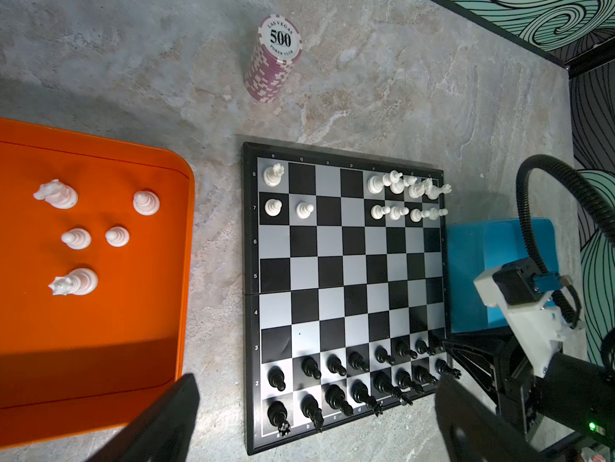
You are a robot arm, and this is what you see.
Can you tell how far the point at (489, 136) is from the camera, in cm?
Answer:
That's 44.2 cm.
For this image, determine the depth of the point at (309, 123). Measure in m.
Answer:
It's about 0.310 m away.
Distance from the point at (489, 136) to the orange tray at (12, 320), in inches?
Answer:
About 24.6 in apart.
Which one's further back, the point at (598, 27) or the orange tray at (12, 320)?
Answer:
The point at (598, 27) is farther.
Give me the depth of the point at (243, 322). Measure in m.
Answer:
It's roughly 0.264 m from the lens.
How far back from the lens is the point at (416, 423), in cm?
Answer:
33.8 cm or so.
